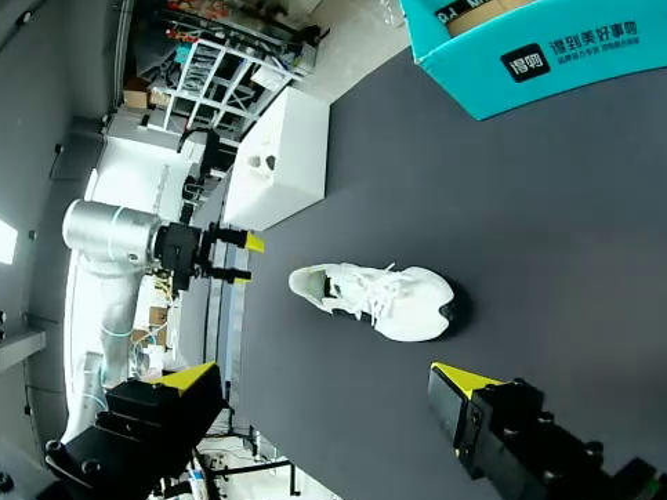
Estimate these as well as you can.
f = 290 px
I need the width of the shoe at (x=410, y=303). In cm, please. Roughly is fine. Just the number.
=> 8
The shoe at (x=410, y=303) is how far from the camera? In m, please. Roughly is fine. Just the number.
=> 0.38
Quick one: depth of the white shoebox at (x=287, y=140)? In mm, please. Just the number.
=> 641
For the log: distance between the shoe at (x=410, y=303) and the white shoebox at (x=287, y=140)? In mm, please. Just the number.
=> 479
